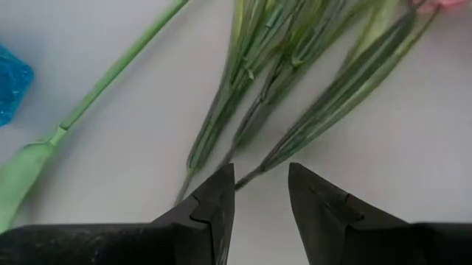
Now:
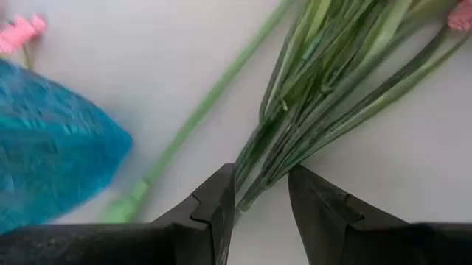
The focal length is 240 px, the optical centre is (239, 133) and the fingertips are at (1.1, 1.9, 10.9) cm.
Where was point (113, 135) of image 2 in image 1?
[8, 64]
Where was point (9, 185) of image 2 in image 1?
out of view
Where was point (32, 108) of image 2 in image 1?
out of view
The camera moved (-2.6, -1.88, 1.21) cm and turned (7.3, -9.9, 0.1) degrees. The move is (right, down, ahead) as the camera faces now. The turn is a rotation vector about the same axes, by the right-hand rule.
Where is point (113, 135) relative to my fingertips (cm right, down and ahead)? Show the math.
In image 1: (8, 64)
Lens distortion: small
Without the rotation = (8, 64) rotated by (-7.3, 9.9, -0.1) degrees = (81, 103)
Parallax in x = 81 - 113 = -32 px
Pixels from centre = 81 - 239 = -158 px
Depth = (focal length * move right - pixels from centre * move ahead) / parallax = (240 * (-2.6) - (-158) * 1.21) / (-32) = (-624 - (-191.18)) / (-32) = -432.82 / (-32) = 13.5 cm
Right of the camera = (x - centre x) * depth / focal length = (113 - 239) * 13.5 / 240 = -7.1 cm
Down from the camera = (y - centre y) * depth / focal length = (135 - 133) * 13.5 / 240 = 0.1 cm
Offset = (right, down, depth) - fingertips = (-7.1, 0.1, 13.5) - (1.1, 1.9, 10.9) = (-8.2, -1.8, 2.6) cm
Between the fingers? no
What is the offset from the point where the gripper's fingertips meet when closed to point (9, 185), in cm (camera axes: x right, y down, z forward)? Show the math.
In image 1: out of view, so can't triangulate
Depth by eye ≈ 9.2 cm
Right of the camera = (x - centre x) * depth / focal length = (9 - 239) * 9.2 / 240 = -8.8 cm
Down from the camera = (y - centre y) * depth / focal length = (185 - 133) * 9.2 / 240 = 2.0 cm
Offset = (right, down, depth) - fingertips = (-8.8, 2.0, 9.2) - (1.1, 1.9, 10.9) = (-9.9, 0.1, -1.7) cm
Between the fingers? no
